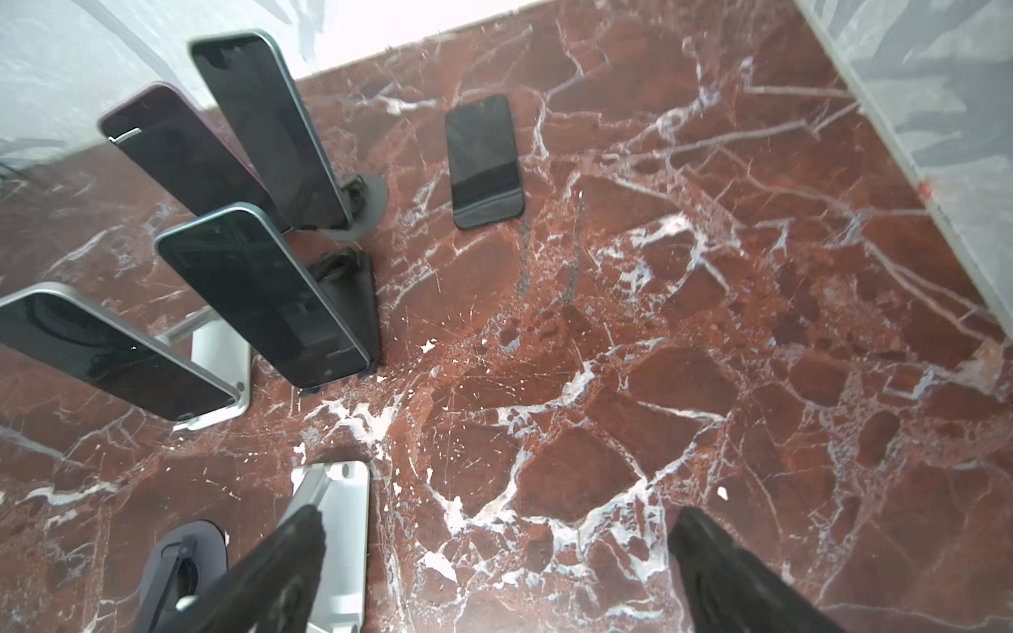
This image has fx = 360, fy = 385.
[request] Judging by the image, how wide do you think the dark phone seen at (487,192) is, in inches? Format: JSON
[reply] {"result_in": 2.8}
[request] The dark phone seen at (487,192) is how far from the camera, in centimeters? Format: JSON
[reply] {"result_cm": 35.6}
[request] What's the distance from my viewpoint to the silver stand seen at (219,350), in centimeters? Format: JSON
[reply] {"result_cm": 35.8}
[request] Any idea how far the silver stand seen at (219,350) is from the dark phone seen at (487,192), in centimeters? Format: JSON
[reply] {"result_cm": 30.6}
